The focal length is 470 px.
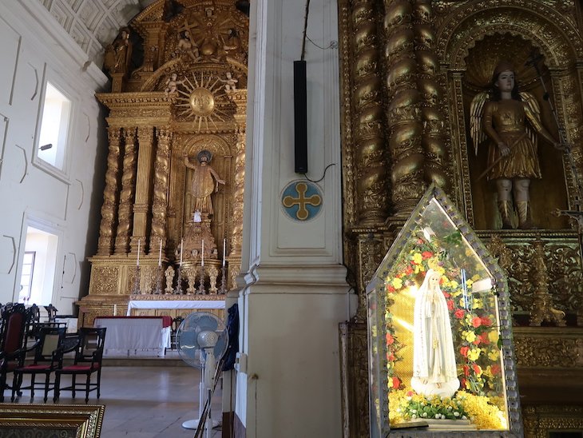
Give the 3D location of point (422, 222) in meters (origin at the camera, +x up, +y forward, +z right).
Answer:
(-0.02, 2.78, 0.77)

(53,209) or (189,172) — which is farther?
(189,172)

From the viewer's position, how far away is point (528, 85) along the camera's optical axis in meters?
4.77

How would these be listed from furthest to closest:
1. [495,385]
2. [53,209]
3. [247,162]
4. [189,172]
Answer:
[189,172]
[53,209]
[247,162]
[495,385]

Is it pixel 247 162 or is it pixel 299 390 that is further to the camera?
pixel 247 162

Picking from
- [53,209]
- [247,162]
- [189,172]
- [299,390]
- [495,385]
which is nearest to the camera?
[495,385]

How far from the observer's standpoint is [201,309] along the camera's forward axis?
10945 mm

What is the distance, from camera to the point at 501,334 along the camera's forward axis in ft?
8.39

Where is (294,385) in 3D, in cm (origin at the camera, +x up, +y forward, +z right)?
(-121, 346, 2)

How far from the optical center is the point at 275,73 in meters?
4.16

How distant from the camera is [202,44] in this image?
13461 millimetres

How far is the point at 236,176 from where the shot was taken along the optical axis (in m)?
12.2

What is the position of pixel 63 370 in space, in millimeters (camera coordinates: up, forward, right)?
(-1788, 5609, -2693)

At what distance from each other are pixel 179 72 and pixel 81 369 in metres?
9.62

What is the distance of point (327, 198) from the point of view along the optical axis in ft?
12.7

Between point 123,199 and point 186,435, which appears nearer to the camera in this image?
point 186,435

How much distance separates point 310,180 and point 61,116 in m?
9.61

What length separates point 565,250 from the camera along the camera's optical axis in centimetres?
409

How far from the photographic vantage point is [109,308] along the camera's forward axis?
11383 millimetres

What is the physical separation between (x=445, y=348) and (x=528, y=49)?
3.56 m

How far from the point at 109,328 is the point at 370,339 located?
26.1 ft

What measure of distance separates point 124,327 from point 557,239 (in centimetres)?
800

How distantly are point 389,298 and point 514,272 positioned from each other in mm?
1901
